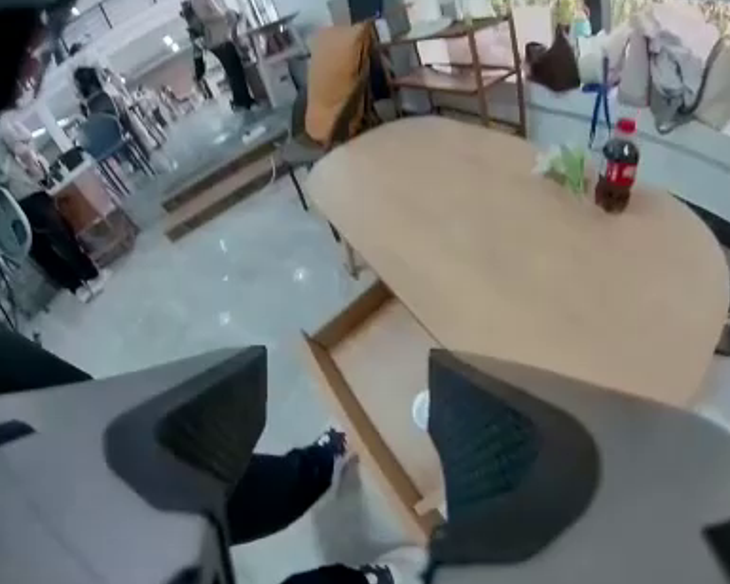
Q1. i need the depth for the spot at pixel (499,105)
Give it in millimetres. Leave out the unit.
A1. 1133

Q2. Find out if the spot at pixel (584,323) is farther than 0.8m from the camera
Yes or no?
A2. No.

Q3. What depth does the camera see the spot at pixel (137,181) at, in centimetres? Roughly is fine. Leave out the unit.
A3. 232

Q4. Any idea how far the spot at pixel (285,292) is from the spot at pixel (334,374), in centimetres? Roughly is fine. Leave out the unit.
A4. 76

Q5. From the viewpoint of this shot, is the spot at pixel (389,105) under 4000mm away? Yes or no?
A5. Yes.

